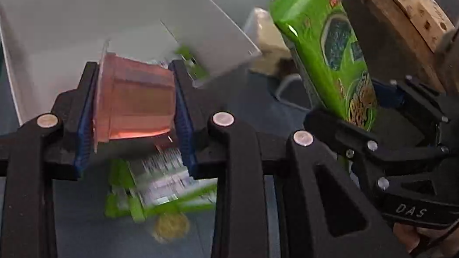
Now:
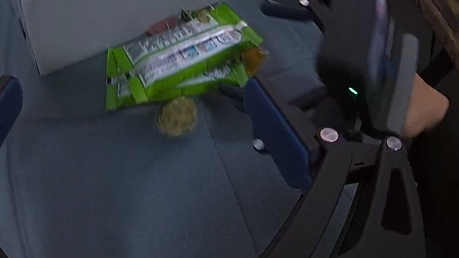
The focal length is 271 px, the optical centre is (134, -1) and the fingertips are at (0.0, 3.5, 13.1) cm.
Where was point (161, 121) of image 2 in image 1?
[157, 231]
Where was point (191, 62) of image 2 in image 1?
[189, 189]
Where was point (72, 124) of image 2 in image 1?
[74, 226]
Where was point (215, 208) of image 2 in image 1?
out of view
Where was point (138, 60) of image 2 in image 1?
[140, 180]
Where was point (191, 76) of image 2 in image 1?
[188, 198]
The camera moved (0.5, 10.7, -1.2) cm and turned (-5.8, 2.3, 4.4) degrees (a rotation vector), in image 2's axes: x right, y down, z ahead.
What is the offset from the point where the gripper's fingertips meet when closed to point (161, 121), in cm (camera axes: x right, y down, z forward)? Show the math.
Same point in image 1: (157, 231)
Lens distortion: too large to triangulate
Depth ≈ 25.5 cm
Right of the camera ≈ 2.7 cm
Down from the camera ≈ 12.5 cm
From the fingertips = (right, down, depth) − fingertips = (2.7, 12.5, 25.5) − (0.0, 3.5, 13.1) = (2.7, 9.0, 12.4) cm
Between the fingers? no
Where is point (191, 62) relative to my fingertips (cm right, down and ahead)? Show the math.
Same point in image 1: (189, 189)
Lens distortion: too large to triangulate
Depth ≈ 25.7 cm
Right of the camera ≈ 5.5 cm
Down from the camera ≈ 6.2 cm
From the fingertips = (right, down, depth) − fingertips = (5.5, 6.2, 25.7) − (0.0, 3.5, 13.1) = (5.5, 2.7, 12.6) cm
Between the fingers? no
